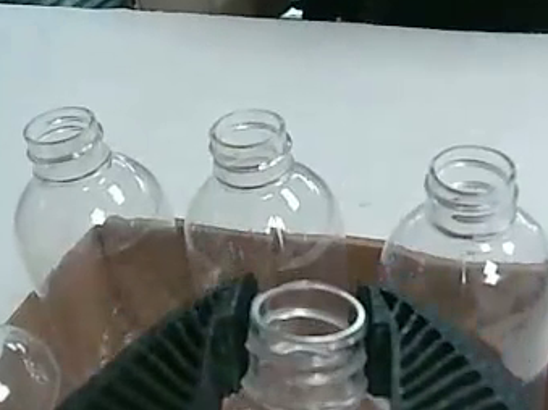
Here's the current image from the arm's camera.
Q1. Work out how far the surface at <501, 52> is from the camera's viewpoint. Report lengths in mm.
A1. Depth: 395 mm.

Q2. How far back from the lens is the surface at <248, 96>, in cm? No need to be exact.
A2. The surface at <248, 96> sits about 40 cm away.

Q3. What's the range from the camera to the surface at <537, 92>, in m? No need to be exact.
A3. The depth is 0.36 m.

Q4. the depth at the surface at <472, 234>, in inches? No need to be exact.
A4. Maybe 6 in.

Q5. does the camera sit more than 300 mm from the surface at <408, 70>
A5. Yes.

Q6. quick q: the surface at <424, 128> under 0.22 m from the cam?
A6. No.

